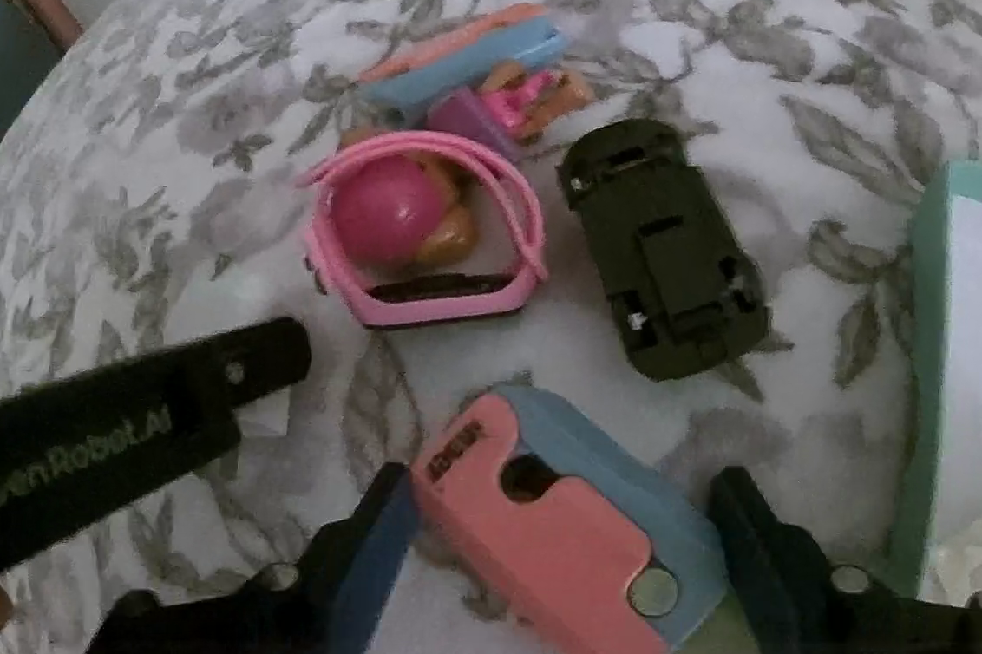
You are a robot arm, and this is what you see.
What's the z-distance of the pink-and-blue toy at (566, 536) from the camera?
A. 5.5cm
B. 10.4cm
B. 10.4cm
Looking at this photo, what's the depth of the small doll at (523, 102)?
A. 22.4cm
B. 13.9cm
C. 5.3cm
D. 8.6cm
B. 13.9cm
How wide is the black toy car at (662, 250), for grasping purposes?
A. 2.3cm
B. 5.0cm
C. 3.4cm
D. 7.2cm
C. 3.4cm
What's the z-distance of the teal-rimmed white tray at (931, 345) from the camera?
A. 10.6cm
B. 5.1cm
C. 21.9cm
A. 10.6cm
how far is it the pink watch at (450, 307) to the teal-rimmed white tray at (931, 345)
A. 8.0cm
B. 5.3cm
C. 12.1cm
C. 12.1cm
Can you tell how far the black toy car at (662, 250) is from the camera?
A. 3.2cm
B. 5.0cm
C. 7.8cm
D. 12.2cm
D. 12.2cm
